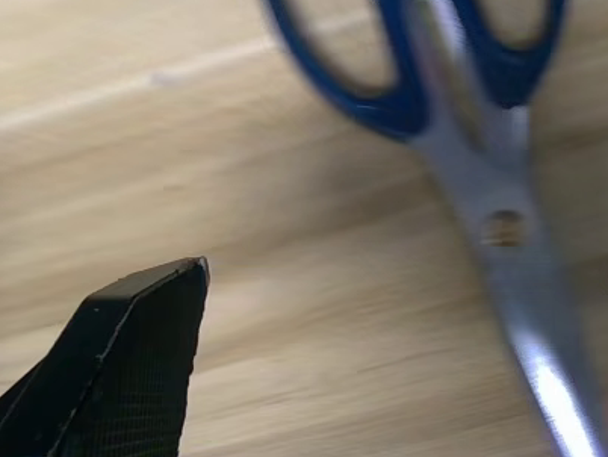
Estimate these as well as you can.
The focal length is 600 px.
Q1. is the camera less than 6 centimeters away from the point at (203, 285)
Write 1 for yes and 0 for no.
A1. 0

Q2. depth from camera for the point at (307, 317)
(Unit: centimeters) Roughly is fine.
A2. Around 15 centimeters.

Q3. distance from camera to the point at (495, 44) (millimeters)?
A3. Around 151 millimeters.

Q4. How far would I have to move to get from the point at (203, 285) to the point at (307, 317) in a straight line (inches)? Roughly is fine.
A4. Around 2 inches.

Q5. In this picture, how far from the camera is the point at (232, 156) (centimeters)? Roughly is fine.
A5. Around 16 centimeters.

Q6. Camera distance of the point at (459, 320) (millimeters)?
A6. Around 146 millimeters.

